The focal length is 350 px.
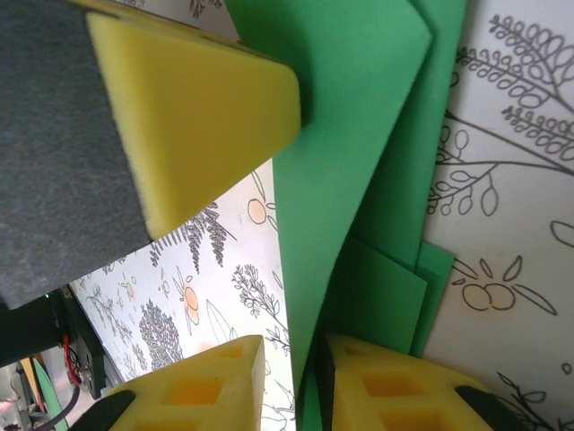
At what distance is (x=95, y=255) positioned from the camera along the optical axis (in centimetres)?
6.3

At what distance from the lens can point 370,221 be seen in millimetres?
76

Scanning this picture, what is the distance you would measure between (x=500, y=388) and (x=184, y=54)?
8.1 centimetres

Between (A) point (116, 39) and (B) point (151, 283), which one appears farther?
(B) point (151, 283)

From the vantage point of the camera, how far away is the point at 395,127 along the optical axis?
0.218 feet

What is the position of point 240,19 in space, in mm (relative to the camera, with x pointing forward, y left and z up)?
(88, 12, 50)

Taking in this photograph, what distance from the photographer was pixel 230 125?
0.208ft

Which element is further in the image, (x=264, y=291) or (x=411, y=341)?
(x=264, y=291)

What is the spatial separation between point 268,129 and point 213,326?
0.099 metres

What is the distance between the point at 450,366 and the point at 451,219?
3.1 cm

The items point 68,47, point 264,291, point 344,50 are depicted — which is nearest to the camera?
point 68,47

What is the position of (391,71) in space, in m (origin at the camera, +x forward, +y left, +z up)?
(0.063, -0.018, 0.026)

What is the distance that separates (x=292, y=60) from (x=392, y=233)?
0.044m

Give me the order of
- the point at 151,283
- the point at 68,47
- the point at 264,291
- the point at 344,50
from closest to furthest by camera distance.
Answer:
the point at 68,47 < the point at 344,50 < the point at 264,291 < the point at 151,283

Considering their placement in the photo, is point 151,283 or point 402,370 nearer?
point 402,370

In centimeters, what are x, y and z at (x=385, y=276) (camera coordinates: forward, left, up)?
(7.5, -2.1, -1.3)

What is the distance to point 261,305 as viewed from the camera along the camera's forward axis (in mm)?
115

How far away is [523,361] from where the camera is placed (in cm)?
6.1

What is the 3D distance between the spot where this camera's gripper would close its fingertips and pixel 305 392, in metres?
0.013

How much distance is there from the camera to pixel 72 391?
0.414m

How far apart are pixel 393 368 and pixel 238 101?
0.060m

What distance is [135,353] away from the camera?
23.1cm

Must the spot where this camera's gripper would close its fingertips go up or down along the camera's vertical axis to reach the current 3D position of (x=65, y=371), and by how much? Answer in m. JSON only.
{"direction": "down", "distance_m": 0.156}

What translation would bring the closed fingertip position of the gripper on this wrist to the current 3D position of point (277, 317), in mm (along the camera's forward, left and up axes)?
(17, 5, 4)

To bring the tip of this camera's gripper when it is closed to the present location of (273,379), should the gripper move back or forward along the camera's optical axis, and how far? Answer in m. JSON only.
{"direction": "forward", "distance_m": 0.026}

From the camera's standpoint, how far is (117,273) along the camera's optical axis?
0.732ft

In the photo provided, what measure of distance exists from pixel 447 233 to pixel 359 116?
2.8 cm
